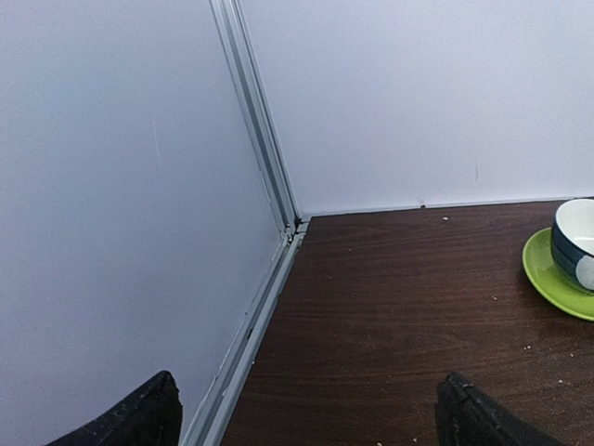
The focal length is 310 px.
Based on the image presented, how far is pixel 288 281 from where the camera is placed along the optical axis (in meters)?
0.379

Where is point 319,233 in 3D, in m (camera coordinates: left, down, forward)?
(-0.022, 0.002, 0.456)

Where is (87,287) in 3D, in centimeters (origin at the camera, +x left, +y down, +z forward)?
(14.7, 3.7, 17.5)

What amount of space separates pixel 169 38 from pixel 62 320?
11.12 inches

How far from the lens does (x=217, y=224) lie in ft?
1.125

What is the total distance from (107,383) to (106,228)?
0.112 m

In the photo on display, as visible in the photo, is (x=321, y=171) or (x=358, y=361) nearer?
(x=358, y=361)

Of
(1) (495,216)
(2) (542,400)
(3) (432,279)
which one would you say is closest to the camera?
(2) (542,400)

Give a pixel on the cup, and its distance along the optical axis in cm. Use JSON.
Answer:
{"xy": [575, 243], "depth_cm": 20.7}

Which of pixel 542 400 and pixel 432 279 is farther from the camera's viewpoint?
pixel 432 279

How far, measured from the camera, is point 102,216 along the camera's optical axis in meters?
0.193

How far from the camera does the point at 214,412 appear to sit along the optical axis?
24.8 centimetres

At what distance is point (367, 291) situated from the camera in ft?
1.086

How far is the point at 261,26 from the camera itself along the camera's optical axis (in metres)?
0.384

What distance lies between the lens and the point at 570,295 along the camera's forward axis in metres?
0.225

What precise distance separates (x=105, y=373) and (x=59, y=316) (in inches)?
2.14

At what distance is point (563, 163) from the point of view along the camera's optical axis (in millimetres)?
367

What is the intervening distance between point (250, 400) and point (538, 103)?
20.55 inches
